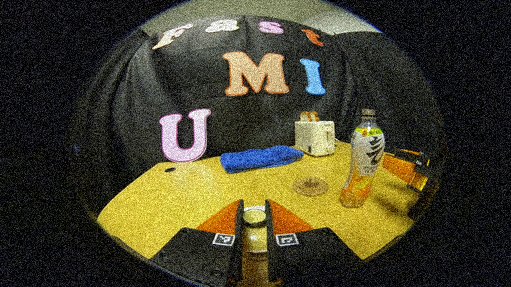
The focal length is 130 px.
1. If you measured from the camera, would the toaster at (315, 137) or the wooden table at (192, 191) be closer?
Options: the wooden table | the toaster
the wooden table
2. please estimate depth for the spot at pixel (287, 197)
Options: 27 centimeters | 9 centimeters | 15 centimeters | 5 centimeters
27 centimeters
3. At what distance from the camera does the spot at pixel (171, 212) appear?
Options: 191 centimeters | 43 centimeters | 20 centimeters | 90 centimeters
20 centimeters
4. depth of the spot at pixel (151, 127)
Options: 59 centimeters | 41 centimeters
59 centimeters
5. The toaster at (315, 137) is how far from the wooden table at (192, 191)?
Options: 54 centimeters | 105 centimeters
54 centimeters
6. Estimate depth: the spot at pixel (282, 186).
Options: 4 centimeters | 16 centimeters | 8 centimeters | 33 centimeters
33 centimeters
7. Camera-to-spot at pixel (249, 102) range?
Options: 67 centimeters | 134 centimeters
67 centimeters
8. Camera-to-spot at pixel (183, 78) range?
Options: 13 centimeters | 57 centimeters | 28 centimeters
57 centimeters
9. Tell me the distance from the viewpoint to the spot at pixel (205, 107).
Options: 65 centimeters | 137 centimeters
65 centimeters
